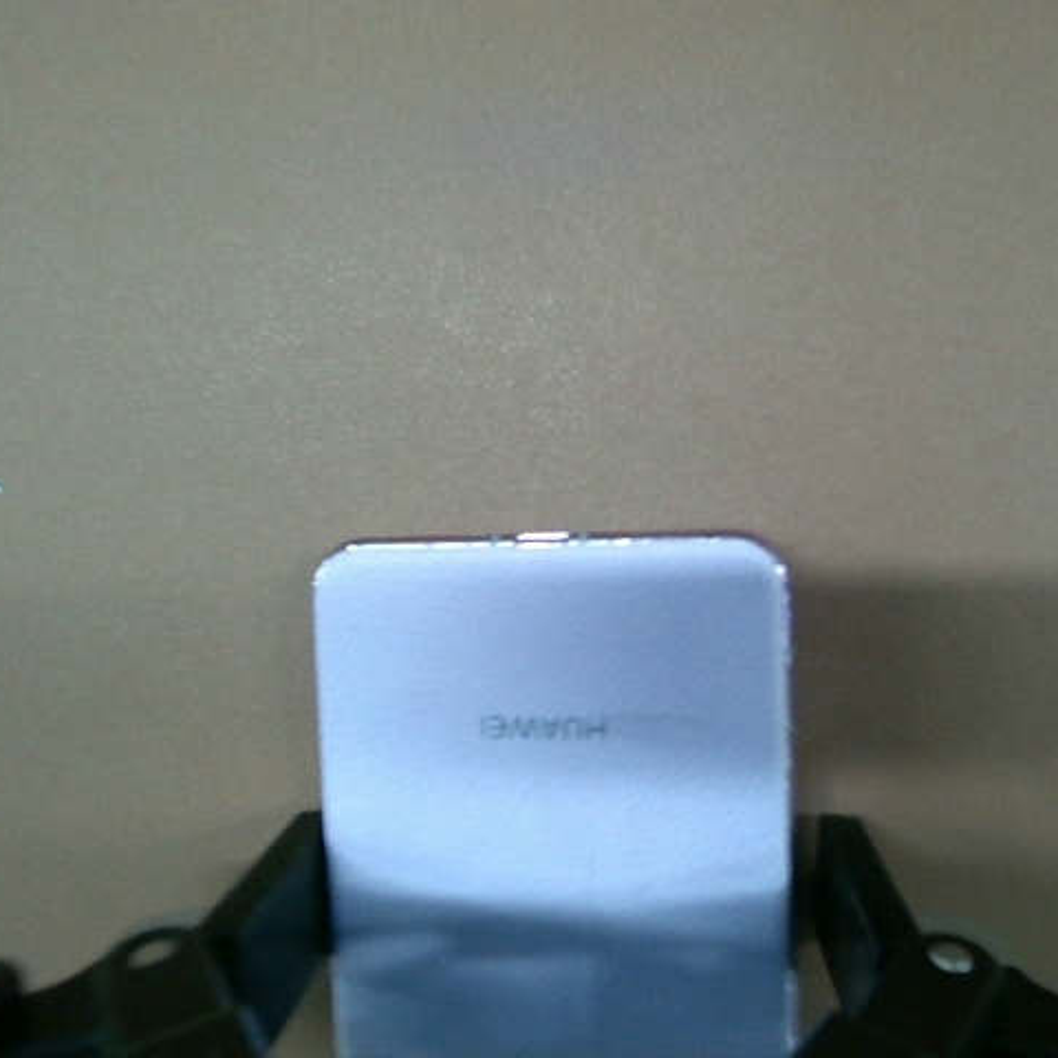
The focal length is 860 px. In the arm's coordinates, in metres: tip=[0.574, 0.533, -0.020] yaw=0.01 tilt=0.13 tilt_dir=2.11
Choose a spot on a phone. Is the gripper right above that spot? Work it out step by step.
Phone: at (554, 772)
Spot straight below the gripper: (588, 842)
Gap right in the picture ~ -0.001 m
Gap up in the picture ~ 0.023 m
Picture right, in the arm's axes = (cos(yaw), sin(yaw)) = (cos(0.01), sin(0.01)) = (1.000, 0.010)
Picture up, in the arm's axes = (-sin(yaw), cos(yaw)) = (-0.010, 1.000)
Move = gap right * picture right + gap up * picture up = -0.001 * (1.000, 0.010) + 0.023 * (-0.010, 1.000) = (-0.001, 0.023) m
New position = tip + move = (0.574, 0.533) + (-0.001, 0.023) = (0.573, 0.556) m
Distance to move = sqrt((-0.001)**2 + 0.023**2) = 0.023 m
Lined up (within 0.02 m)? 0.023 >= 0.02, so no
